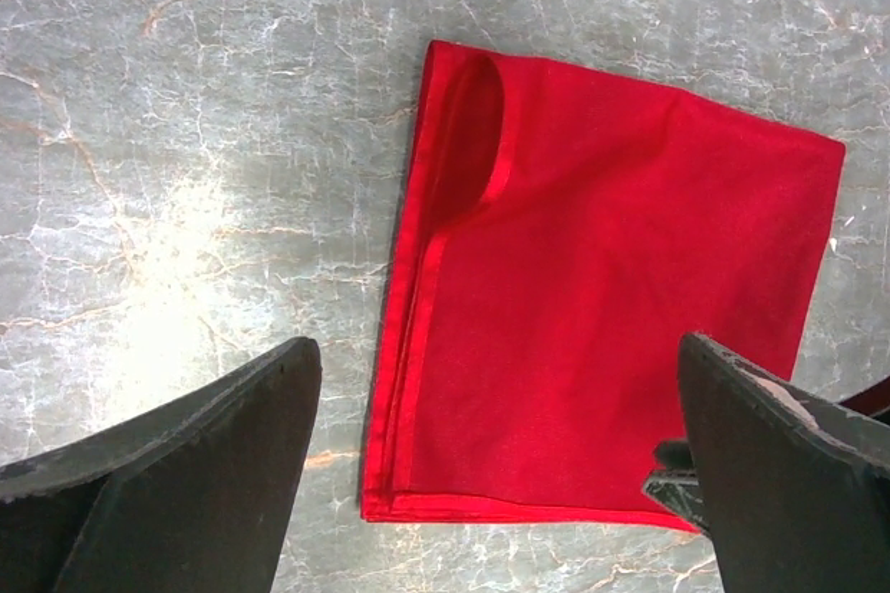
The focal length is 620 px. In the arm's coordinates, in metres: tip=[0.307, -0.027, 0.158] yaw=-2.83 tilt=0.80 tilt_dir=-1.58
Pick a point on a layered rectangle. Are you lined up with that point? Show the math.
Layered rectangle: pixel (602, 316)
Where the gripper would land, going straight down: (398, 274)
Offset right in the picture ≈ 0.107 m
Offset up in the picture ≈ -0.028 m
Picture right, in the arm's axes = (cos(yaw), sin(yaw)) = (cos(-2.83), sin(-2.83)) = (-0.952, -0.307)
Picture up, in the arm's axes = (-sin(yaw), cos(yaw)) = (0.307, -0.952)
Move = offset right · picture right + offset up · picture up = 0.107 · (-0.952, -0.307) + (-0.028) · (0.307, -0.952) = (-0.110, -0.006) m
New position = tip + move = (0.307, -0.027) + (-0.110, -0.006) = (0.197, -0.033) m
Length of the move = √((-0.110)² + (-0.006)²) = 0.110 m
Lined up (within 0.02 m)? 0.110 ≥ 0.02, so no
